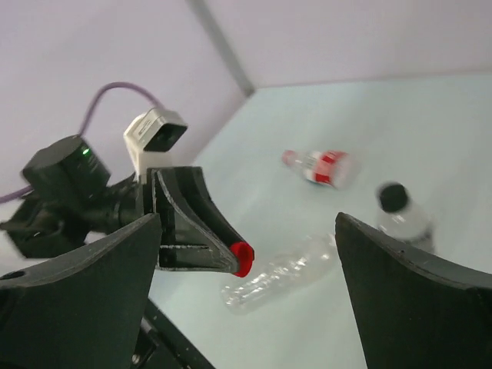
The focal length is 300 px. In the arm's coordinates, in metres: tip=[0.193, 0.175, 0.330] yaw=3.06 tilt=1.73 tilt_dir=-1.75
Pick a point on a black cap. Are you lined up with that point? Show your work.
Black cap: pixel (393, 196)
Where the gripper would land if lowered straight down: below the image
Offset right in the image ≈ 0.082 m
Offset up in the image ≈ 0.123 m
Image right, in the arm's axes = (cos(yaw), sin(yaw)) = (cos(3.06), sin(3.06)) = (-0.997, 0.082)
Image up, in the arm's axes = (-sin(yaw), cos(yaw)) = (-0.082, -0.997)
Move = offset right × image right + offset up × image up = 0.082 × (-0.997, 0.082) + 0.123 × (-0.082, -0.997) = (-0.092, -0.116) m
Target = tip + move = (0.193, 0.175) + (-0.092, -0.116) = (0.101, 0.059) m
Length of the move = √((-0.092)² + (-0.116)²) = 0.148 m
Lined up (within 0.02 m)? 0.148 ≥ 0.02, so no
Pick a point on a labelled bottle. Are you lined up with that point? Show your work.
Labelled bottle: pixel (293, 270)
Where the gripper would land if lowered straight down: below the image
Offset right in the image ≈ -0.092 m
Offset up in the image ≈ 0.185 m
Image right, in the arm's axes = (cos(yaw), sin(yaw)) = (cos(3.06), sin(3.06)) = (-0.997, 0.082)
Image up, in the arm's axes = (-sin(yaw), cos(yaw)) = (-0.082, -0.997)
Move = offset right × image right + offset up × image up = -0.092 × (-0.997, 0.082) + 0.185 × (-0.082, -0.997) = (0.077, -0.192) m
Target = tip + move = (0.193, 0.175) + (0.077, -0.192) = (0.270, -0.017) m
Length of the move = √(0.077² + (-0.192)²) = 0.207 m
Lined up (within 0.02 m)? 0.207 ≥ 0.02, so no
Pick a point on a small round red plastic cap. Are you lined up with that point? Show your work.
Small round red plastic cap: pixel (243, 251)
Where the gripper would land if lowered straight down: below the image
Offset right in the image ≈ -0.069 m
Offset up in the image ≈ 0.083 m
Image right, in the arm's axes = (cos(yaw), sin(yaw)) = (cos(3.06), sin(3.06)) = (-0.997, 0.082)
Image up, in the arm's axes = (-sin(yaw), cos(yaw)) = (-0.082, -0.997)
Move = offset right × image right + offset up × image up = -0.069 × (-0.997, 0.082) + 0.083 × (-0.082, -0.997) = (0.062, -0.088) m
Target = tip + move = (0.193, 0.175) + (0.062, -0.088) = (0.255, 0.087) m
Length of the move = √(0.062² + (-0.088)²) = 0.108 m
Lined up (within 0.02 m)? 0.108 ≥ 0.02, so no
